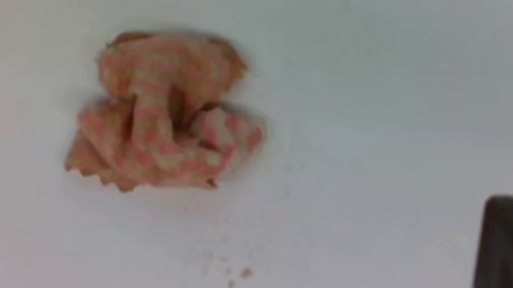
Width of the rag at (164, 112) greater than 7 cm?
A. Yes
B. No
A. Yes
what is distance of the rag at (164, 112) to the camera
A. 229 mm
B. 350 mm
B. 350 mm
